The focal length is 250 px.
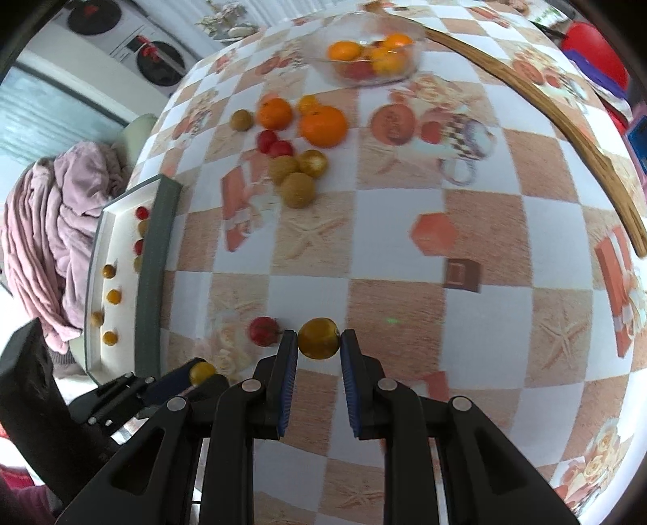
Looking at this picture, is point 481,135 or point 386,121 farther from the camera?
point 386,121

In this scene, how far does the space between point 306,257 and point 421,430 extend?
0.466 feet

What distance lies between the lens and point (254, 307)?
19.0 centimetres

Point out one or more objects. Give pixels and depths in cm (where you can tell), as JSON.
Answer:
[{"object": "yellow-brown tomato", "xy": [318, 337], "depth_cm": 11.8}, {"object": "red cherry tomato", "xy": [264, 331], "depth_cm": 16.5}, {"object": "pink blanket", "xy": [53, 226]}]

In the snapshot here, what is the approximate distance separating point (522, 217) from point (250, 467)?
19.7 centimetres

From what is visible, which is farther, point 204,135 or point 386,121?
point 204,135

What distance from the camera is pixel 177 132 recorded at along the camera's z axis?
316mm

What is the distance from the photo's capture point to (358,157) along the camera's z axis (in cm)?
17.9

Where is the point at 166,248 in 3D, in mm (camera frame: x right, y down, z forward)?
(-175, -32, 250)

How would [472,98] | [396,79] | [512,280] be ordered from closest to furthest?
[512,280], [472,98], [396,79]

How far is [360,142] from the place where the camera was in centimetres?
18.1

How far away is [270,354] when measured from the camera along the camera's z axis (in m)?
0.178

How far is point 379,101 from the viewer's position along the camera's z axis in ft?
0.598

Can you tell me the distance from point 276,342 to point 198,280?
0.349ft

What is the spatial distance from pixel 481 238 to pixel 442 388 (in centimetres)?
9.9

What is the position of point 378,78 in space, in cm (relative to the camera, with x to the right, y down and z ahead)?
(5.6, -18.2, 17.0)

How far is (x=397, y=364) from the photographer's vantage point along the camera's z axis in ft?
0.469

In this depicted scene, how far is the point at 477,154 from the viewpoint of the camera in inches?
5.60
